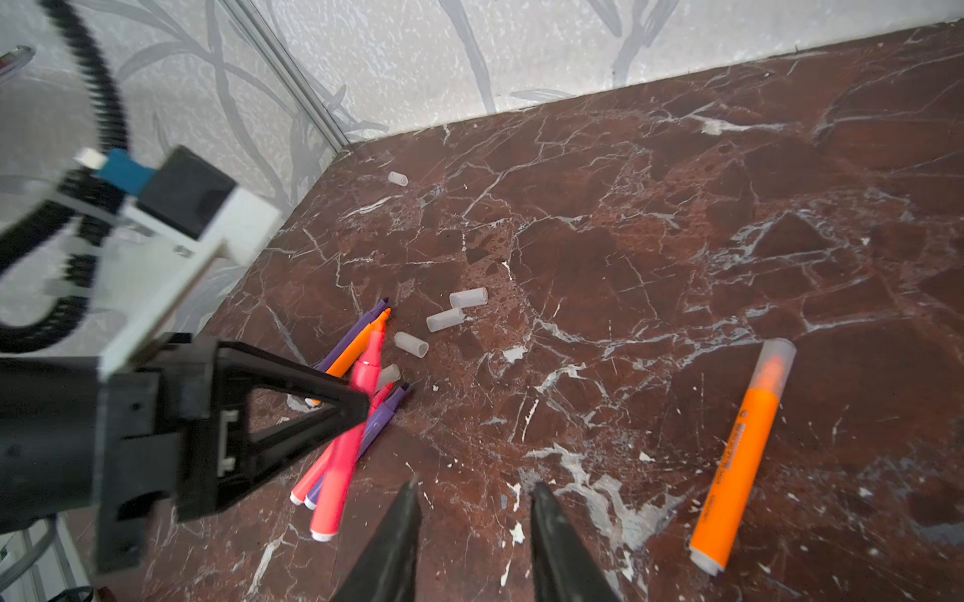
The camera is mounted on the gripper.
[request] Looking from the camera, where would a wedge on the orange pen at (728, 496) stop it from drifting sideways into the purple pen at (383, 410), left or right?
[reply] Left.
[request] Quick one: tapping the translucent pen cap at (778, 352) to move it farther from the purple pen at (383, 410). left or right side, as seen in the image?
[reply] Left.
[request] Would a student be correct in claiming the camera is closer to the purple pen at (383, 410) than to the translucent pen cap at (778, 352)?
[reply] No.
